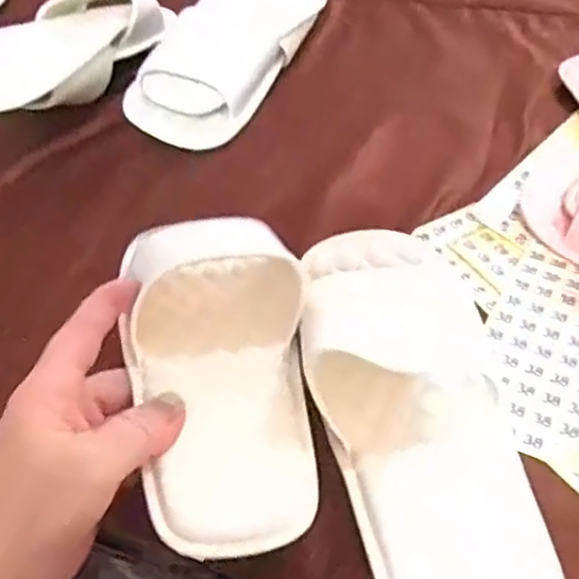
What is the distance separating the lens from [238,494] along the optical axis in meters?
0.30

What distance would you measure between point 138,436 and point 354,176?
285mm

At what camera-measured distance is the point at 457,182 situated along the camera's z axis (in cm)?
49.0

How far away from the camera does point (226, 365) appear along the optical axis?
0.34 m

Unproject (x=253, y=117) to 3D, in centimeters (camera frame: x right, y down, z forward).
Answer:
(-2.9, -14.2, 56.4)

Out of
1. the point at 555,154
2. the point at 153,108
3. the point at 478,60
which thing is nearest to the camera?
the point at 555,154

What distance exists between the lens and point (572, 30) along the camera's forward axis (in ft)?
2.07

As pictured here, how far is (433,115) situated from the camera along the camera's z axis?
0.56 metres

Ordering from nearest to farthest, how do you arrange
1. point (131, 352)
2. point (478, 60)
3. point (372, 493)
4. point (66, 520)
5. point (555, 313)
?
point (66, 520), point (372, 493), point (131, 352), point (555, 313), point (478, 60)

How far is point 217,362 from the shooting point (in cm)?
34.2

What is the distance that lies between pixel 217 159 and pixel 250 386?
0.796ft

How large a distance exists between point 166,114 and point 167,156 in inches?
1.68

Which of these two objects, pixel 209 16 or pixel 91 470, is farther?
pixel 209 16

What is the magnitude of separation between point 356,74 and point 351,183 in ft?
0.54

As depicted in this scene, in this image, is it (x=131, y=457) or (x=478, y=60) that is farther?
(x=478, y=60)

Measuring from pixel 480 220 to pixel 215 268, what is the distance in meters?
0.18

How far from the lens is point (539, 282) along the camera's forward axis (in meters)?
0.40

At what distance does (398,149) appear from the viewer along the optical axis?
0.53 metres

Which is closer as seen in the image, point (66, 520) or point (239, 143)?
point (66, 520)

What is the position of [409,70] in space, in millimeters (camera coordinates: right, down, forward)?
(109, -198, 613)

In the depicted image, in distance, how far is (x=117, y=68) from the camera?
0.60 m

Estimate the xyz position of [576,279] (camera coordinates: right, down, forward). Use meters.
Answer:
(0.173, -0.006, 0.401)

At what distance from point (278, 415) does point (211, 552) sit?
0.07m
